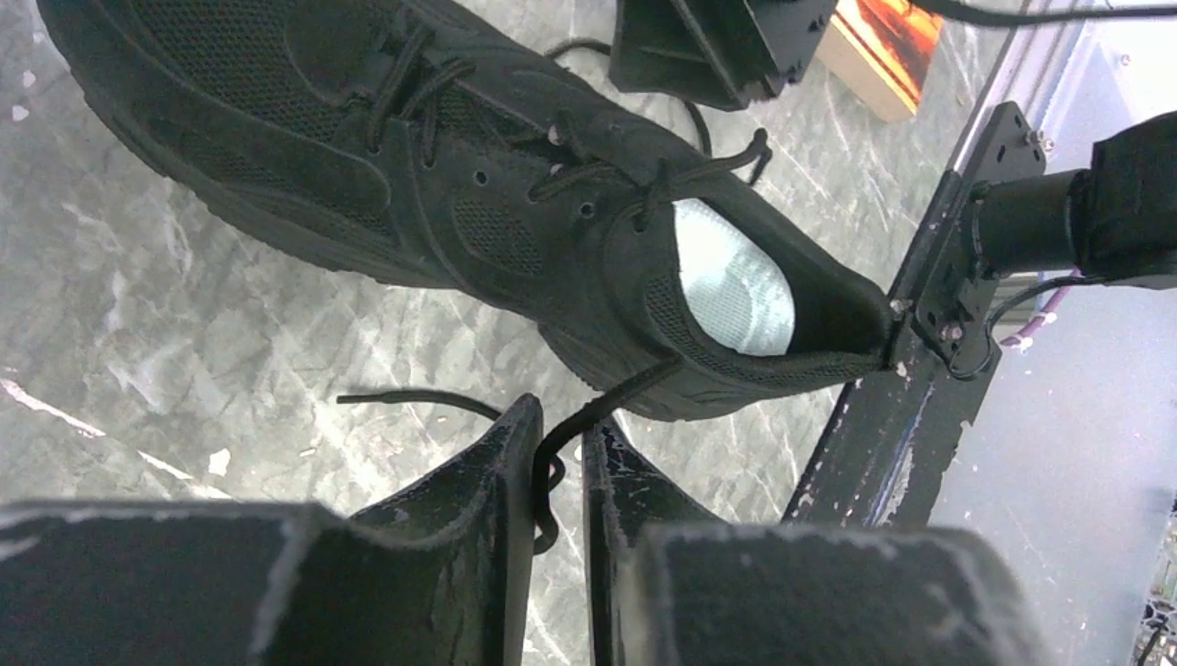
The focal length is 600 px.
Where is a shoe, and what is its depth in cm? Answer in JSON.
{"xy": [386, 139], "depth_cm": 16.3}
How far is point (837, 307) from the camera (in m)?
0.218
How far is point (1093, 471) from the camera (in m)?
0.525
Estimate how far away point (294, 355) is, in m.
0.216
